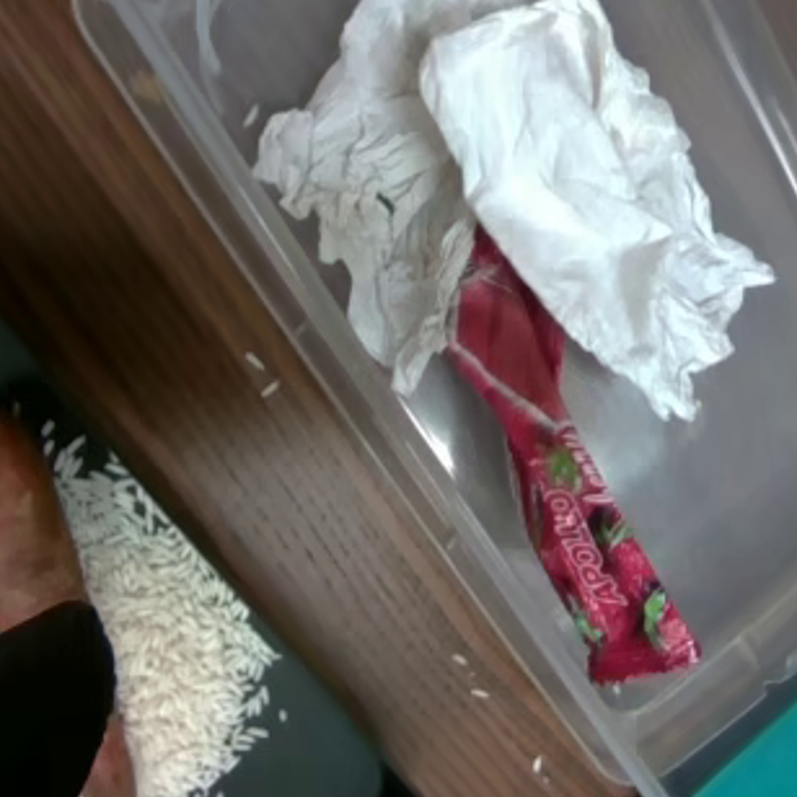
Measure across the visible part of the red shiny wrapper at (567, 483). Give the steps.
Physical span ≈ 12.4 cm
Opposite edges: (471, 263), (650, 673)
Apparent span = √((650 − 471)² + (673 − 263)²) = 447 px
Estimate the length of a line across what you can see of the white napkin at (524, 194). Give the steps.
Physical span ≈ 11.0 cm
Opposite edges: (352, 297), (668, 109)
Apparent span = √((668 − 352)² + (297 − 109)²) = 368 px
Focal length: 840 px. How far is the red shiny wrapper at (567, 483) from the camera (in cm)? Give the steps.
Depth = focal length × physical span / apparent span = 840 × 12.4 / 447 = 23.3 cm
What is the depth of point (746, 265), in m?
0.276
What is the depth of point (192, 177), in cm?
23.7
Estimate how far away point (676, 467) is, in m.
0.301
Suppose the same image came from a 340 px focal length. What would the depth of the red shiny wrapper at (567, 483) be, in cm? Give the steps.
Depth = focal length × physical span / apparent span = 340 × 12.4 / 447 = 9.4 cm
